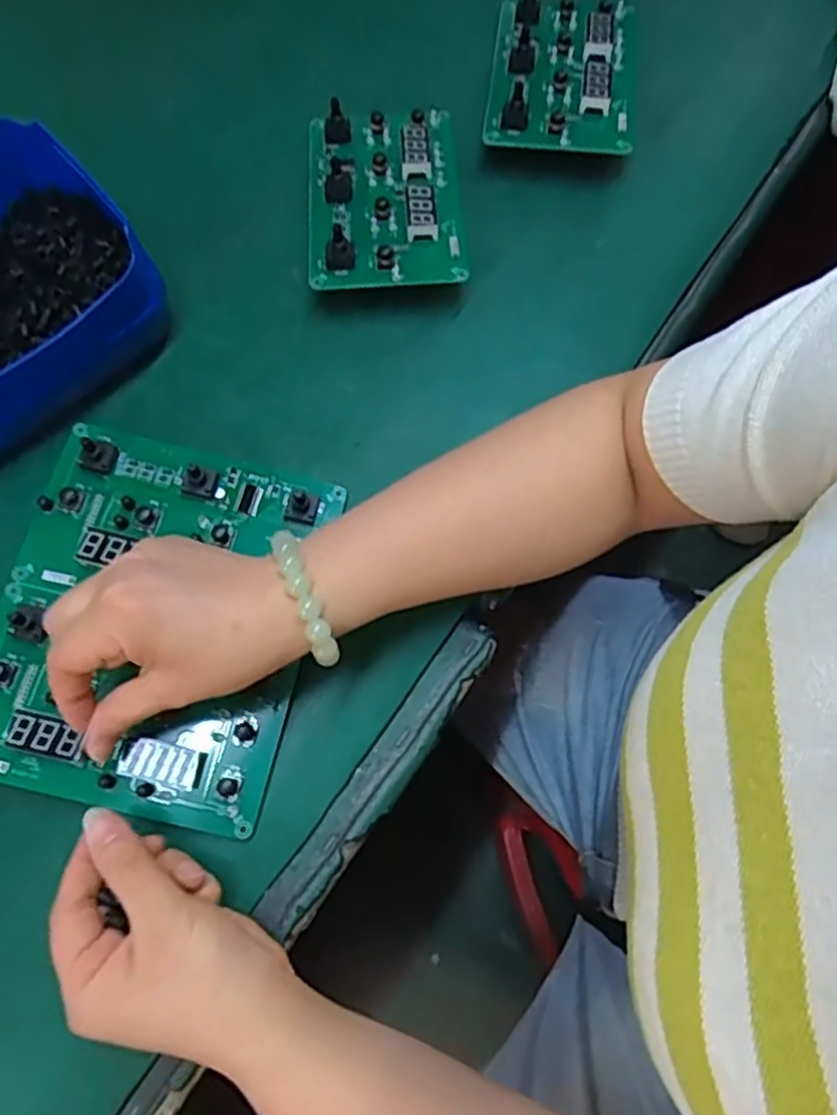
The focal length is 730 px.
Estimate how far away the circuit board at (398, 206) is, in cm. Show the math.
Edges: (333, 97), (333, 291)
Actual span ≈ 13.0 cm
Apparent span = 291 - 97 = 194 px
Depth = focal length · actual span / apparent span = 730 · 13.0 / 194 = 48.9 cm
